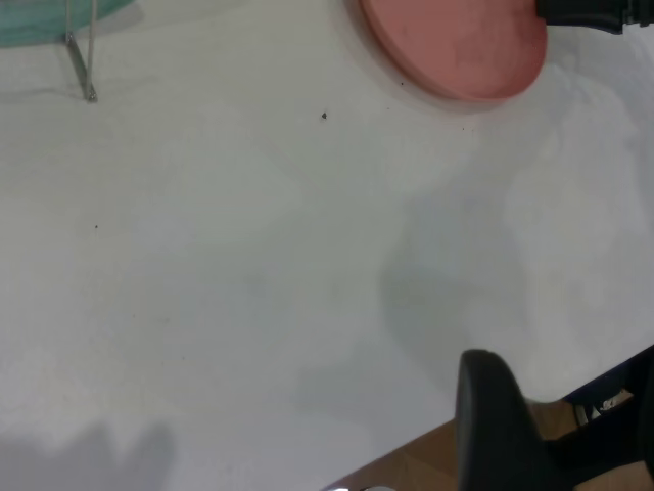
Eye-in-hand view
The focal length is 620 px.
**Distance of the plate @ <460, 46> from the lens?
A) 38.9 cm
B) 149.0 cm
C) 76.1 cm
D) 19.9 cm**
A)

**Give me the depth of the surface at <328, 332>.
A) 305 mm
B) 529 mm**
A)

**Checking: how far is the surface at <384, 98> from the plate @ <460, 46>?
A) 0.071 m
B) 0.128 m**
A)

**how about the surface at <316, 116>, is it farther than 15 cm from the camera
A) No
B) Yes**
B)

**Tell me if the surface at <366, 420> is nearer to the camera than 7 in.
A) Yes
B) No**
B)

